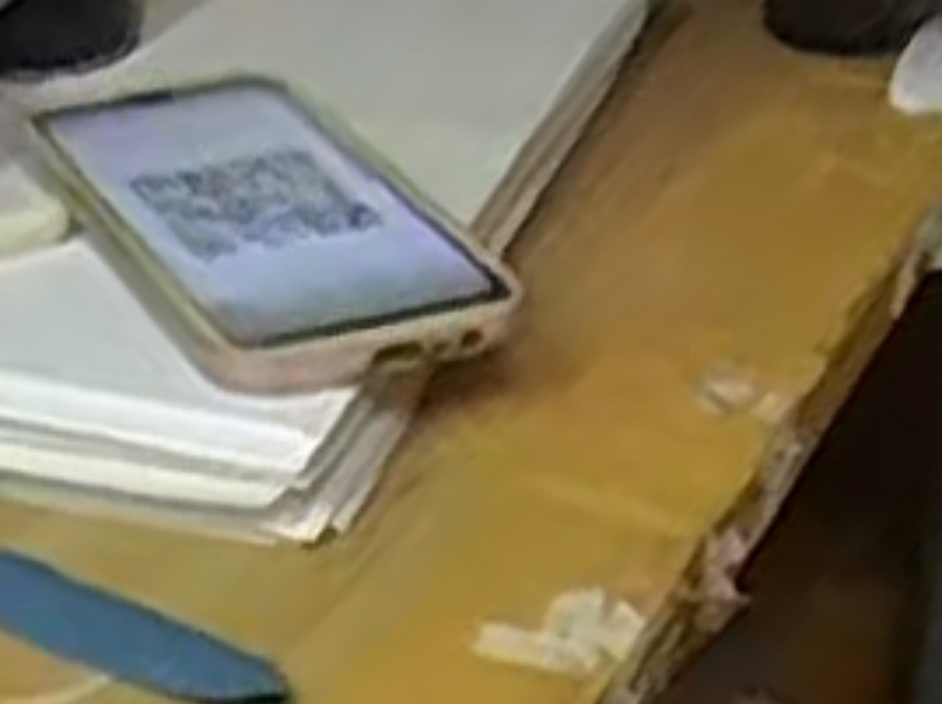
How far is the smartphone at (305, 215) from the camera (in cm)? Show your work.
Edge pixels: (30, 122), (518, 307)
Physical size across the line of sight ≈ 13.0 cm
Size in the image = √((518 − 30)² + (307 − 122)²) = 522 px
Focal length ≈ 2420 px
Distance = focal length × physical size / size in the image = 2420 × 13.0 / 522 = 60.3 cm
